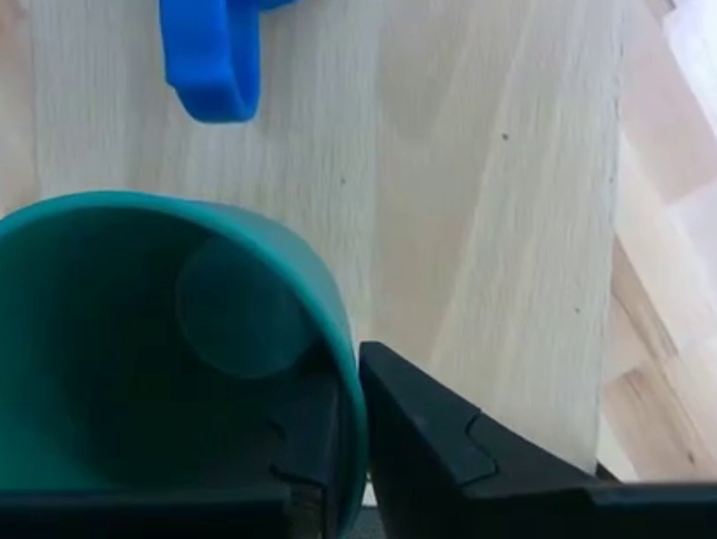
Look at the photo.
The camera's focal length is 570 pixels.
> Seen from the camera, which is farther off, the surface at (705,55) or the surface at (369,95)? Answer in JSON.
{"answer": "surface at (705,55)"}
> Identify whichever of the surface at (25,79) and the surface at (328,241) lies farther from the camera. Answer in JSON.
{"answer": "surface at (25,79)"}
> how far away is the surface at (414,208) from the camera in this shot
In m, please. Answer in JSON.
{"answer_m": 0.194}
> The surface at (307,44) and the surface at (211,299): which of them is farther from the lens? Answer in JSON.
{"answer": "surface at (307,44)"}
